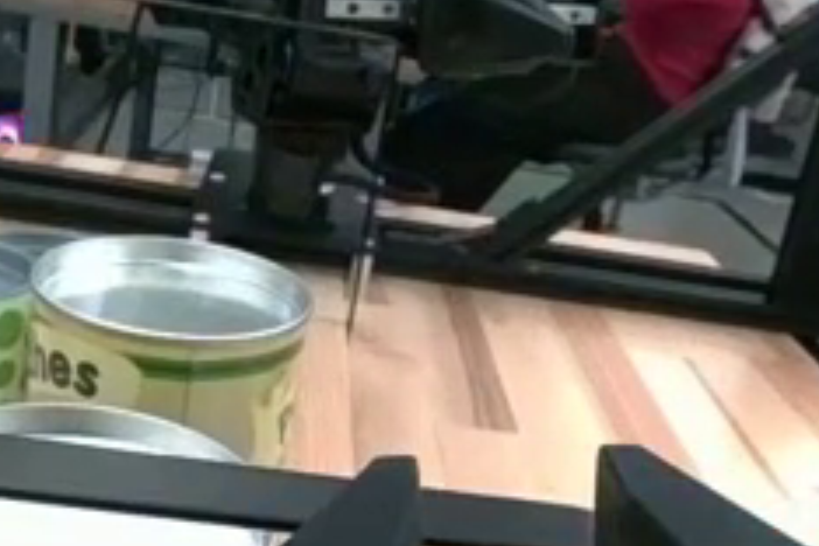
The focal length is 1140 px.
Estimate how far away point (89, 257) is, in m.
0.287
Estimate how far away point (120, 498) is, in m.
0.117
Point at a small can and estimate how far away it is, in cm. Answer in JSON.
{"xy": [166, 313], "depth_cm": 27.5}
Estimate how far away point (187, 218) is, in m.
0.781
